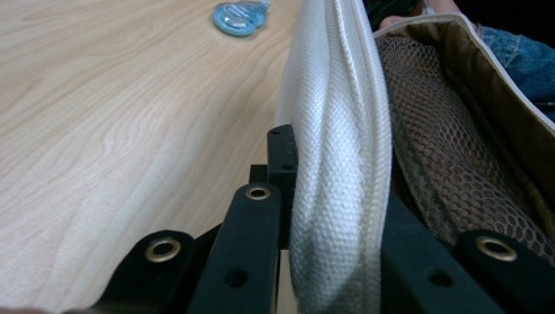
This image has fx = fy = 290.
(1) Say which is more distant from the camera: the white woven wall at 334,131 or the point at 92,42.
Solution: the point at 92,42
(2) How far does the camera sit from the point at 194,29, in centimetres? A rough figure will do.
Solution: 31 cm
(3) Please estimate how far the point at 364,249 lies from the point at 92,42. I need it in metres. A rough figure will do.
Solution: 0.29 m
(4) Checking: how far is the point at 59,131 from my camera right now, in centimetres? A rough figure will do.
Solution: 20 cm
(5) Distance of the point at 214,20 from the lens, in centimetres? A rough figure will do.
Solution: 32 cm
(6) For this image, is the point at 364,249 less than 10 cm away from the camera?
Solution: yes
